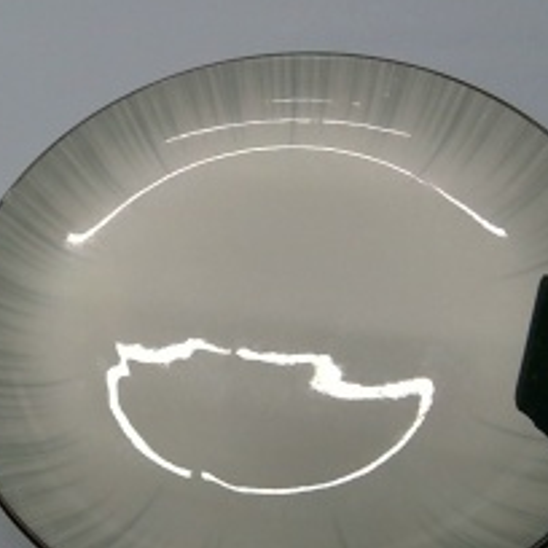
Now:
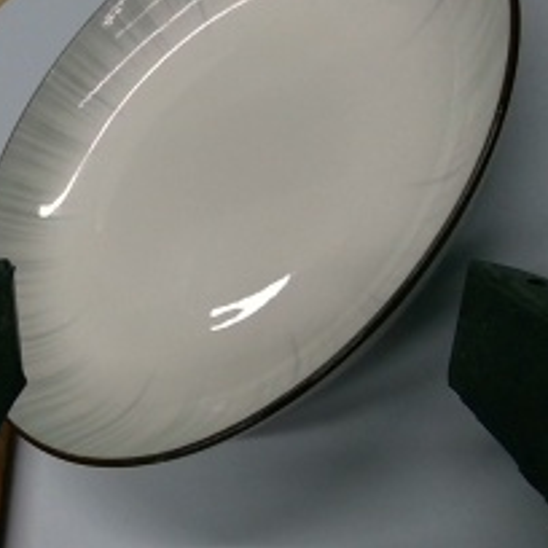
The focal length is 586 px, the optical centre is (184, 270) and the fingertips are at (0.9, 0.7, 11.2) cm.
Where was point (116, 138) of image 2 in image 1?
[160, 199]
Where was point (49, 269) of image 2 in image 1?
[45, 307]
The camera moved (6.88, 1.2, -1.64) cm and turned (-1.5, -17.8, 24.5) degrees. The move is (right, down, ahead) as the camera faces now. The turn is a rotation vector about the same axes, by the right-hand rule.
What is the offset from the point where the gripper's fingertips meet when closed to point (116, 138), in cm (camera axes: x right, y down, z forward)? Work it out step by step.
Same point in image 1: (160, 199)
Lens distortion: small
With the camera's turn undone = (160, 199) rotated by (1.5, 17.8, -24.5) degrees = (308, 159)
Parallax in x = 308 - 116 = 192 px
Pixels from centre = 308 - 184 = 124 px
Depth = (focal length · move right - pixels from centre · move ahead) / parallax = (586 · 6.88 - 124 · (-1.64)) / 192 = (4031.68 - (-203.36)) / 192 = 4235.04 / 192 = 22.1 cm
Right of the camera = (x - centre x) · depth / focal length = (116 - 184) · 22.1 / 586 = -2.6 cm
Down from the camera = (y - centre y) · depth / focal length = (138 - 270) · 22.1 / 586 = -5.0 cm
Offset = (right, down, depth) - fingertips = (-2.6, -5.0, 22.1) - (0.9, 0.7, 11.2) = (-3.5, -5.7, 10.9) cm
Between the fingers? no
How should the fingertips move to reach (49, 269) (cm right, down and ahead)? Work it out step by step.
Same point in image 1: (45, 307)
Lens distortion: small
With the camera's turn undone = (45, 307) rotated by (1.5, 17.8, -24.5) degrees = (248, 306)
Parallax in x = 248 - 49 = 199 px
Pixels from centre = 248 - 184 = 64 px
Depth = (focal length · move right - pixels from centre · move ahead) / parallax = (586 · 6.88 - 64 · (-1.64)) / 199 = (4031.68 - (-104.96)) / 199 = 4136.64 / 199 = 20.8 cm
Right of the camera = (x - centre x) · depth / focal length = (49 - 184) · 20.8 / 586 = -4.8 cm
Down from the camera = (y - centre y) · depth / focal length = (269 - 270) · 20.8 / 586 = 0.0 cm
Offset = (right, down, depth) - fingertips = (-4.8, 0.0, 20.8) - (0.9, 0.7, 11.2) = (-5.7, -0.7, 9.6) cm
Between the fingers? no
